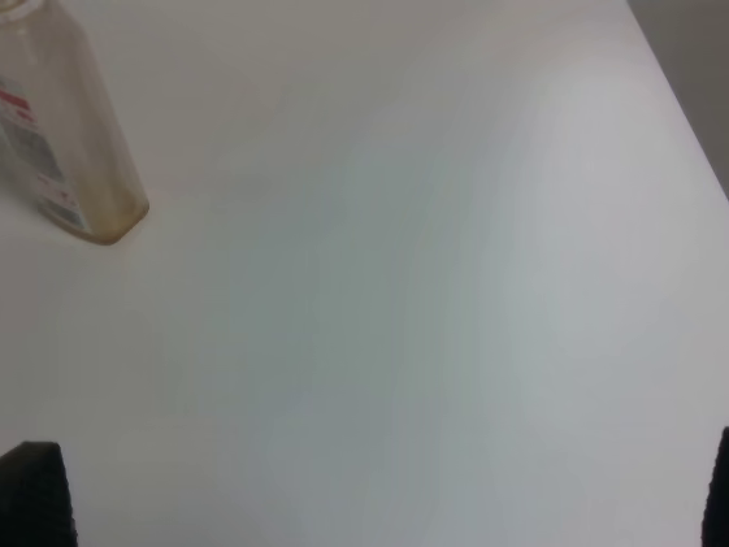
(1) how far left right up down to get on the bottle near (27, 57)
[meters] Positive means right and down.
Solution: -0.145, -0.048
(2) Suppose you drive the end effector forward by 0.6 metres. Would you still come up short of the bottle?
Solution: no
